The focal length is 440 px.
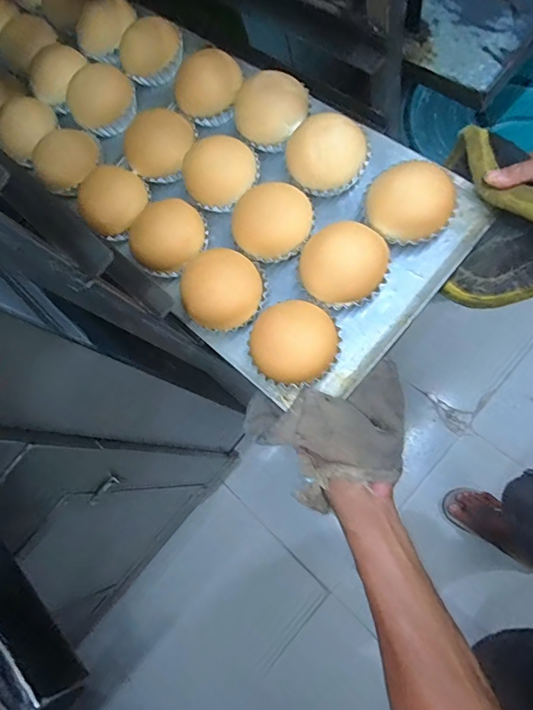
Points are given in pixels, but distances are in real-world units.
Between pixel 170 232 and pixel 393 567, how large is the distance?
409 mm

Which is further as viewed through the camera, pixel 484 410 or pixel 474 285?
pixel 484 410

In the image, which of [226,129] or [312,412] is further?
[226,129]

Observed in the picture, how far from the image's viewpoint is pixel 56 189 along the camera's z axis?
59.6 cm

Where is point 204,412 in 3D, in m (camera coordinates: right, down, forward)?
(-0.174, 0.161, 1.236)

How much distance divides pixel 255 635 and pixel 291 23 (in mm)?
1389

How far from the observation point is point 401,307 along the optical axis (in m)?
0.480

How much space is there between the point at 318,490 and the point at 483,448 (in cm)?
94.9

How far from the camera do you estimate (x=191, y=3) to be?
0.612 m

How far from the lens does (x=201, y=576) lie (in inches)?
51.22

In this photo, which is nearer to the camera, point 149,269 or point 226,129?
point 149,269

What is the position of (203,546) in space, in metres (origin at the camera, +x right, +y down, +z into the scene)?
(-0.189, 0.571, 1.311)

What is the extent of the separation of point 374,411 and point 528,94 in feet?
2.661

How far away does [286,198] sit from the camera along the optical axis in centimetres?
50.5

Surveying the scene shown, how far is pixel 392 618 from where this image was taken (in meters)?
0.360

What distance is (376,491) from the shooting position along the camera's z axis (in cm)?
41.9

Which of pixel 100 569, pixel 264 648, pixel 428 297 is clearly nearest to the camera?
pixel 428 297

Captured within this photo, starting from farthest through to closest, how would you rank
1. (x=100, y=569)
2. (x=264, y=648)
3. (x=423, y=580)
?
1. (x=264, y=648)
2. (x=100, y=569)
3. (x=423, y=580)

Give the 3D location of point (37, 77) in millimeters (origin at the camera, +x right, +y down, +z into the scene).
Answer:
(-342, -416, 658)

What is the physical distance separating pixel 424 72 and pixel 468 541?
1044 mm

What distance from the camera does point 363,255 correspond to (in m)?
0.467

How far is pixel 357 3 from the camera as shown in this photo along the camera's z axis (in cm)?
40.6

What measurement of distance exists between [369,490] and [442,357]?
3.139 feet
